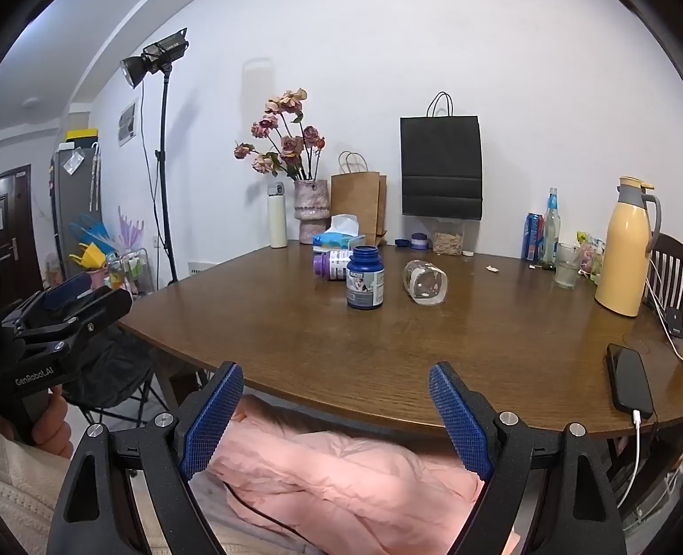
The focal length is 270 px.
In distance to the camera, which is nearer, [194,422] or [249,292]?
[194,422]

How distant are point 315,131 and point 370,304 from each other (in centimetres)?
63.1

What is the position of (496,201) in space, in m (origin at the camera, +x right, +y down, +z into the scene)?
(0.527, -0.262, 0.789)

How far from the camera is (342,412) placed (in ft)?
0.781

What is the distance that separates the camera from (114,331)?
0.880 meters

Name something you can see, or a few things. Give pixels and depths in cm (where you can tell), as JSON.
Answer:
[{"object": "purple bottle", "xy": [329, 264], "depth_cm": 56.4}, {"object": "phone", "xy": [630, 380]}, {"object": "dark blue bottle", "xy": [364, 277], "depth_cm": 42.8}, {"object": "brown wooden table", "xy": [472, 341], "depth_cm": 33.6}, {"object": "clear glass cup", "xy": [425, 283]}]

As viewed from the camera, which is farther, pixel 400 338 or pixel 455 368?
pixel 400 338

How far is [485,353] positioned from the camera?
30.7cm

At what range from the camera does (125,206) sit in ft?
5.370

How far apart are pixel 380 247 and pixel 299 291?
1.483 feet

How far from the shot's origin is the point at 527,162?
69.9 cm

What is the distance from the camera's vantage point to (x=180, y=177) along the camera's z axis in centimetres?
129.6

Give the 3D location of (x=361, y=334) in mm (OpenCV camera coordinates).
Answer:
(28, 79, 370)

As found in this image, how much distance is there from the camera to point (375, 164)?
2.993 ft

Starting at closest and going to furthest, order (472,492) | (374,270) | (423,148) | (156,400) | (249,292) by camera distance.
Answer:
(472,492), (374,270), (249,292), (423,148), (156,400)

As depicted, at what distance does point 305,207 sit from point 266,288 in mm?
464

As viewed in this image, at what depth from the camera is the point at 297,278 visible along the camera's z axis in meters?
0.610

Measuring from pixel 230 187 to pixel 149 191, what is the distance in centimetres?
84.0
